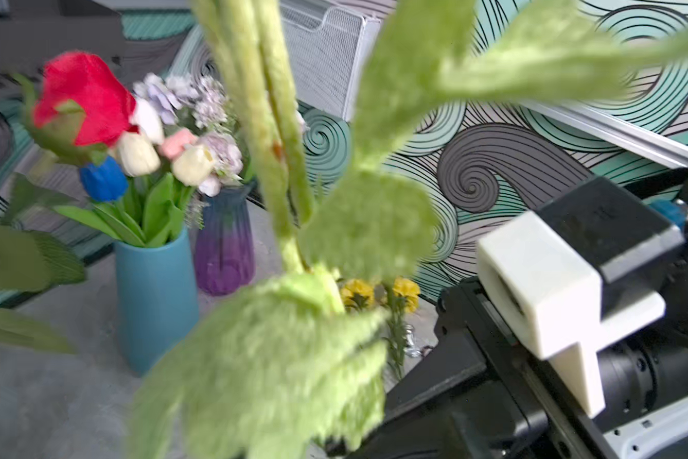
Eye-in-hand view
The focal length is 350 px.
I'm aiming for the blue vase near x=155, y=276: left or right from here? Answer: I'd say left.
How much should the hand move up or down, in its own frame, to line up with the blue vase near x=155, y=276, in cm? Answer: It's 13.6 cm down in the gripper's frame.
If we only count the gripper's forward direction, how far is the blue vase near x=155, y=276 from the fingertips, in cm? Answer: 26.0 cm forward.
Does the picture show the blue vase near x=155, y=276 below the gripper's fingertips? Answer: No.
